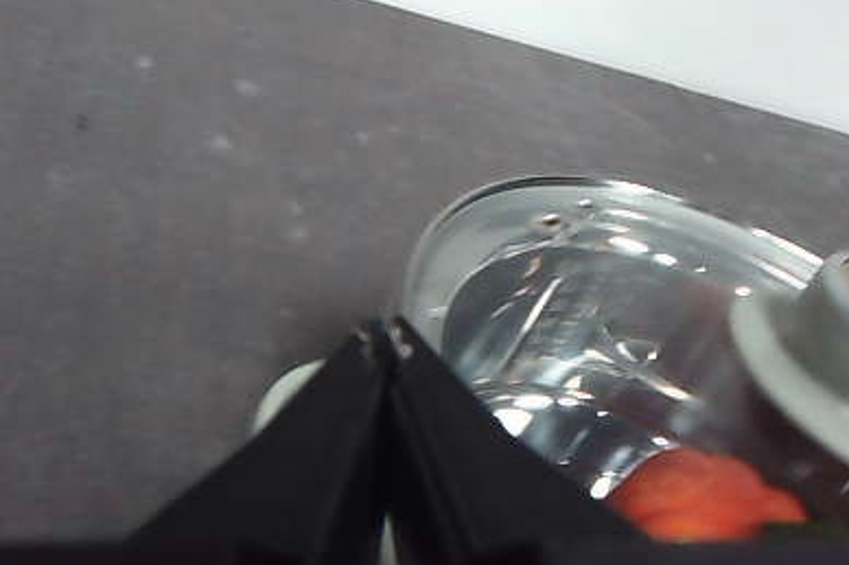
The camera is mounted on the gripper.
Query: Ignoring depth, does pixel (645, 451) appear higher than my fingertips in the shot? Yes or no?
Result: no
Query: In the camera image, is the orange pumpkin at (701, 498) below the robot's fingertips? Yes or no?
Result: yes
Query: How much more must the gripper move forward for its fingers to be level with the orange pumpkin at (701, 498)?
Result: 5 in
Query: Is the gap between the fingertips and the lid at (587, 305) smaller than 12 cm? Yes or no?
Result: no
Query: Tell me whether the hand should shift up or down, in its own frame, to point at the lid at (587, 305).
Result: down
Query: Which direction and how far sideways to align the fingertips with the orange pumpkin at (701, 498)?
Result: right: 4 in
